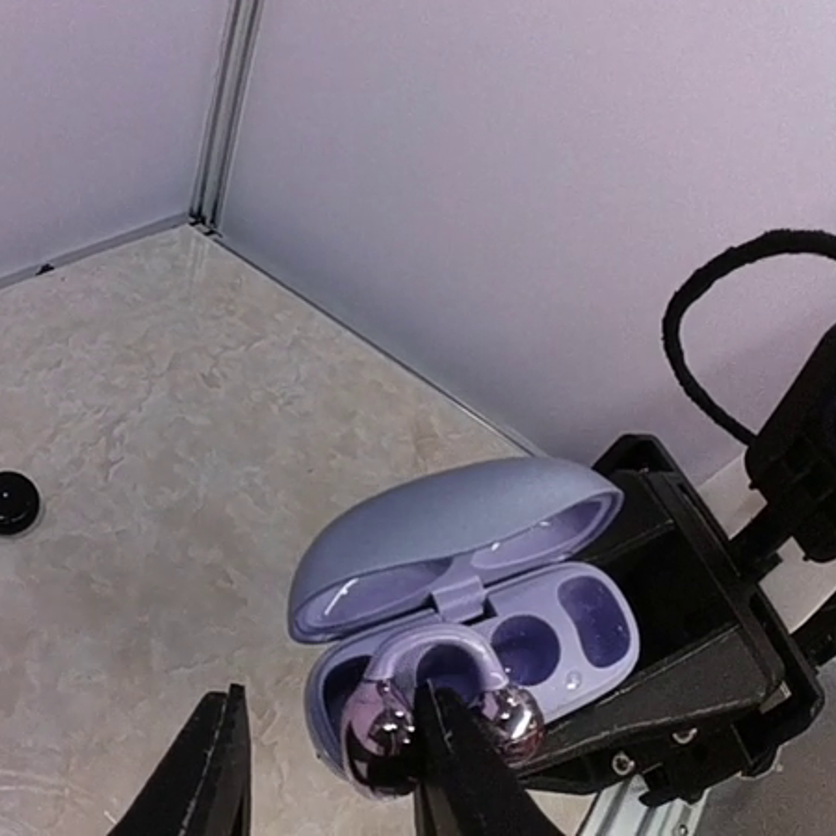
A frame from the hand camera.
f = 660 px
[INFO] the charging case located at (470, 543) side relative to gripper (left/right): Right.
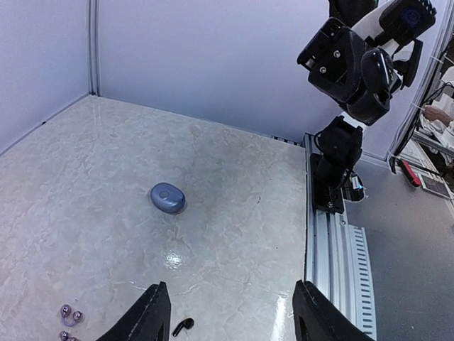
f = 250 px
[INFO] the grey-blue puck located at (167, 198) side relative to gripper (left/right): Left.
